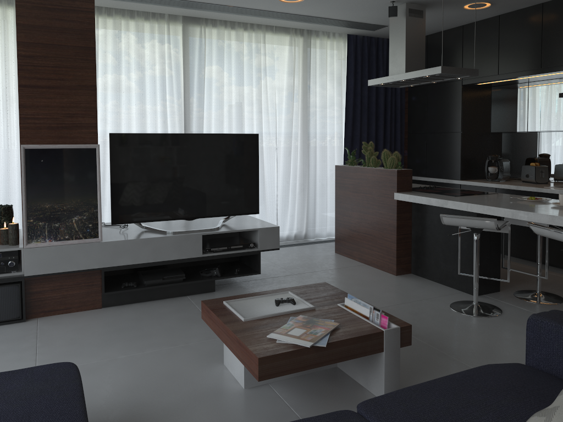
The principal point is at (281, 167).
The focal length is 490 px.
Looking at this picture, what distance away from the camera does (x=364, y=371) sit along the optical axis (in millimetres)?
2401

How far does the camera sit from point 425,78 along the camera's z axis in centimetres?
452

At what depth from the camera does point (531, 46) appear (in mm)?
4802

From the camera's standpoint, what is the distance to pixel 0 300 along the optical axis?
323cm

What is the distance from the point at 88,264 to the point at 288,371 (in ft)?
6.58

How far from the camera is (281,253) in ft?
17.4

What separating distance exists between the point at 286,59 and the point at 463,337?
3803 millimetres

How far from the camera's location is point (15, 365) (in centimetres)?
266

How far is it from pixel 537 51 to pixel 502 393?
3978 mm

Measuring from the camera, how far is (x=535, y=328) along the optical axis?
1991mm

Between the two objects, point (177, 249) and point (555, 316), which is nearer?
point (555, 316)

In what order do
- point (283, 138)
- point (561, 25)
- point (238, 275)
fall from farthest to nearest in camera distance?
point (283, 138) > point (561, 25) > point (238, 275)

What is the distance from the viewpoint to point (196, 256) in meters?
3.81

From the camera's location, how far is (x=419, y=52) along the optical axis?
15.6ft

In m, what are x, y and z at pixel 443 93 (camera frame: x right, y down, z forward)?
(1.96, -0.90, 5.87)

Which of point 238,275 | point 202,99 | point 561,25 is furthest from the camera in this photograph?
point 202,99

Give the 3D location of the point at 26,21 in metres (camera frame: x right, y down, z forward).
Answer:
(-1.72, -0.99, 3.27)

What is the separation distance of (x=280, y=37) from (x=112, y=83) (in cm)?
199

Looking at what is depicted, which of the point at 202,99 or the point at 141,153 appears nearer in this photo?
the point at 141,153

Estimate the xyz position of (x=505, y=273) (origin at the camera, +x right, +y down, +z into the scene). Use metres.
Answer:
(2.06, 0.98, 4.46)

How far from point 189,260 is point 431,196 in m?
2.04

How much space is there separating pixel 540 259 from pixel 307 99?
3.11 m
